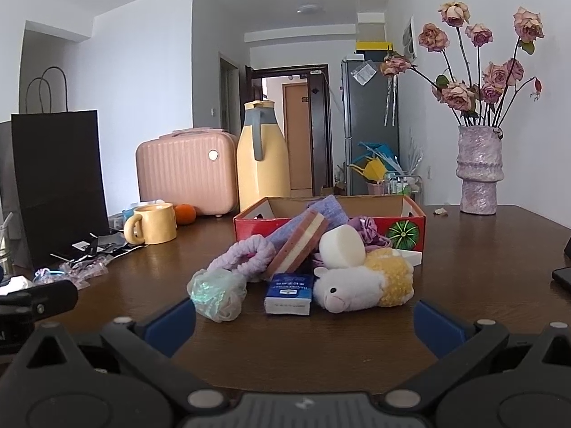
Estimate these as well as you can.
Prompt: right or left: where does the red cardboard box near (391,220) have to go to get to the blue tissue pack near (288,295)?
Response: left

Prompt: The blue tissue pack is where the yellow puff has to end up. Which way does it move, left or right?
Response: left

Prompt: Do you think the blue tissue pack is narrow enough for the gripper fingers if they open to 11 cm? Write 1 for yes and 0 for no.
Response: 1

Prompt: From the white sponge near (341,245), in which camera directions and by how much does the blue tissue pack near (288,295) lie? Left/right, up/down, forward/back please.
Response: left by 6.4 cm; down by 5.5 cm; back by 4.0 cm

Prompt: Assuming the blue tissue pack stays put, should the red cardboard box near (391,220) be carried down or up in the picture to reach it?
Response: down

